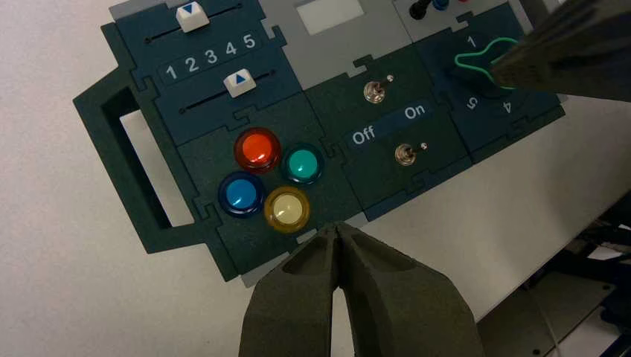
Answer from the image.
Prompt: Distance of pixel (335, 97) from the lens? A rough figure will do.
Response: 243 mm

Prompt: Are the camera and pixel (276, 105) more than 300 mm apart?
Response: No

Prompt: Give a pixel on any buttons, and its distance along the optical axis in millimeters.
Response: (286, 209), 223 mm

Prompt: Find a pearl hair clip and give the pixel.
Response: Not found

